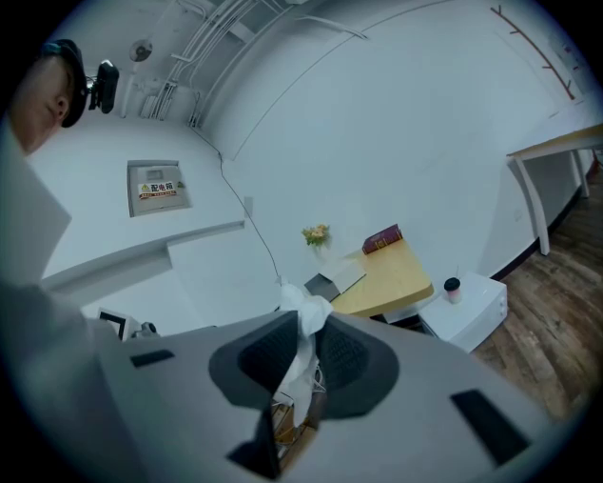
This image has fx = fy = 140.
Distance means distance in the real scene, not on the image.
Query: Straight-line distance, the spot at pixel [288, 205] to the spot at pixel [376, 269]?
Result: 81.9 centimeters.
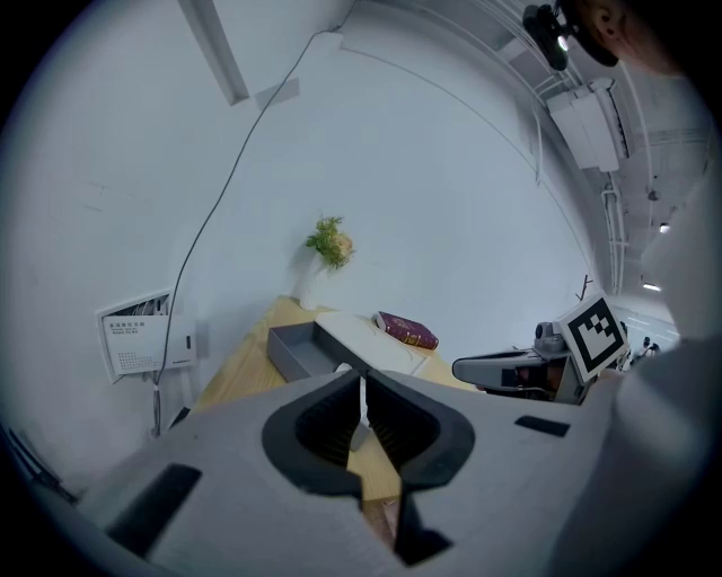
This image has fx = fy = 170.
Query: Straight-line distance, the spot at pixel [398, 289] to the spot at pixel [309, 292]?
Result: 37.8 centimeters.
